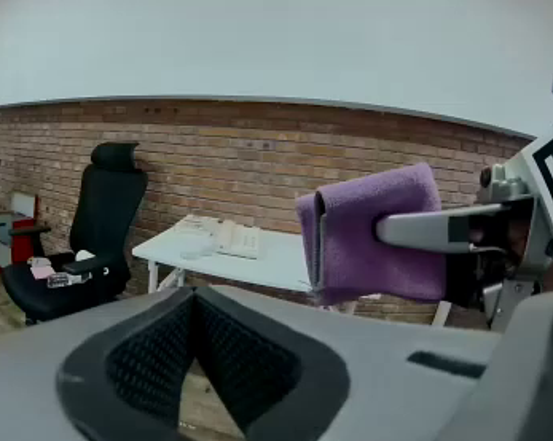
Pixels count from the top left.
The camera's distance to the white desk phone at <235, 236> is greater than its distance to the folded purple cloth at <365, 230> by seven hundred forty-seven millimetres.
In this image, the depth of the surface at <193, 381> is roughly one thousand two hundred eighteen millimetres.
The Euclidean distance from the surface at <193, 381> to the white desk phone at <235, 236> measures nine hundred eighteen millimetres.
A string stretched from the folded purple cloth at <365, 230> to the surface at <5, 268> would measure one thousand four hundred eighty-one millimetres.
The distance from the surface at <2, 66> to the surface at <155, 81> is one thousand six hundred ninety-six millimetres.
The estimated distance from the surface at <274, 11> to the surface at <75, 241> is one thousand seven hundred twenty-nine millimetres.
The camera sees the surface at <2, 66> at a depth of eight hundred sixty millimetres.
